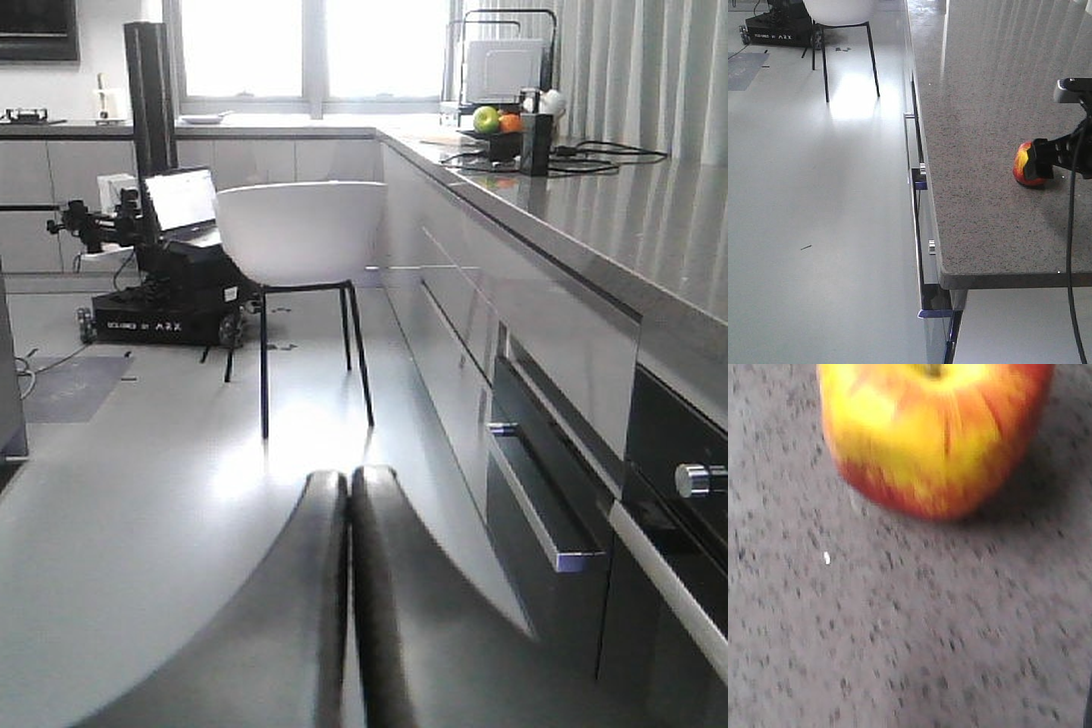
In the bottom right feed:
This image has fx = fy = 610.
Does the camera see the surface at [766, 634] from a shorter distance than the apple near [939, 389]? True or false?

false

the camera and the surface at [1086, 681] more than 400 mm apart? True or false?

false

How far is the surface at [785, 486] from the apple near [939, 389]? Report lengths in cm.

Looks like 8.9 cm.

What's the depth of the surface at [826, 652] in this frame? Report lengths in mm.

The surface at [826, 652] sits about 208 mm away.

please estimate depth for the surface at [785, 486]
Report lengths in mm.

The camera is 226 mm from the surface at [785, 486].

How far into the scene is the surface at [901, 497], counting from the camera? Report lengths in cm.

The depth is 18.4 cm.

